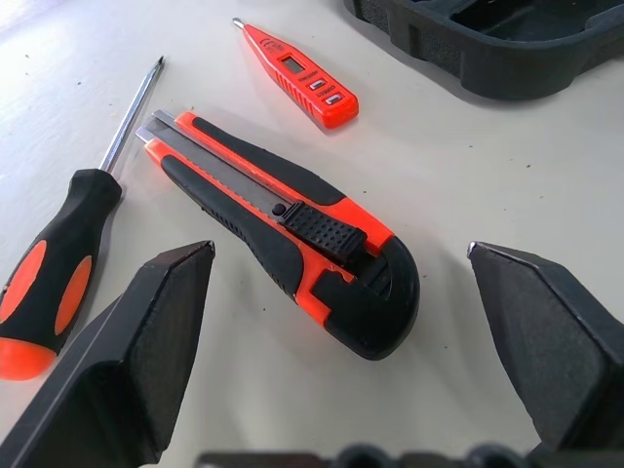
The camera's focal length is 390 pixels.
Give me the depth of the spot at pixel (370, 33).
Somewhere near 0.182 metres.
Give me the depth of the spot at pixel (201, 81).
Somewhere near 0.181 metres.
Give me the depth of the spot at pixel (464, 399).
Somewhere near 0.100 metres.
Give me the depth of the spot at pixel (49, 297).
Somewhere near 0.118 metres.
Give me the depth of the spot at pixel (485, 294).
Somewhere near 0.094 metres.
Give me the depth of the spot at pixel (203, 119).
Somewhere near 0.159 metres.
